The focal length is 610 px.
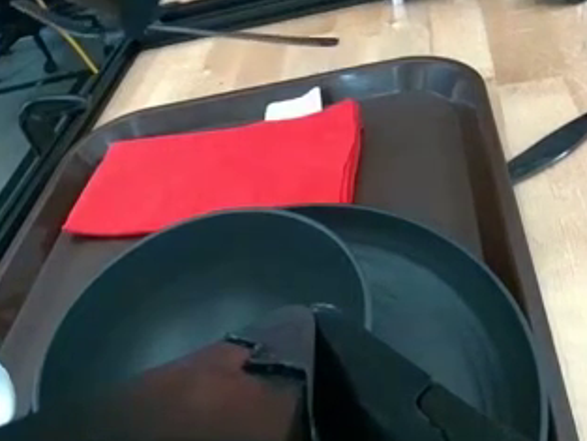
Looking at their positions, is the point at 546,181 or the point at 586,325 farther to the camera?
the point at 546,181

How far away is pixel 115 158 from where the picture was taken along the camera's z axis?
0.515 m

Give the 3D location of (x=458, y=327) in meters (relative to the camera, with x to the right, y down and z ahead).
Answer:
(0.079, 0.052, 0.298)

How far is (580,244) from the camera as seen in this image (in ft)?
1.116

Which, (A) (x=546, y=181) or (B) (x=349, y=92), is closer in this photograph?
(A) (x=546, y=181)

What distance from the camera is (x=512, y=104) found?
0.452 meters

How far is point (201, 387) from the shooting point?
62 millimetres

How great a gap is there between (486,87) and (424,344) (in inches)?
10.06

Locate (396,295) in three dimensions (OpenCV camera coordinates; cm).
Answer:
(5.3, 4.0, 32.3)

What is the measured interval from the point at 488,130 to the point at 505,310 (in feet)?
0.526

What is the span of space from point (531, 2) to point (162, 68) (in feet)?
1.213

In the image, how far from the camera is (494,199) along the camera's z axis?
14.12 inches

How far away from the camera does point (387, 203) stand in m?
0.401

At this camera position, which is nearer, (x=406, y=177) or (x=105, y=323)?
(x=105, y=323)

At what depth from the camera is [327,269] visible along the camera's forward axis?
0.899 feet

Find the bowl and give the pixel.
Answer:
[265,304]

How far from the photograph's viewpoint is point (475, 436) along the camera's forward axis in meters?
0.063

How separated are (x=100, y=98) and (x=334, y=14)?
260 millimetres
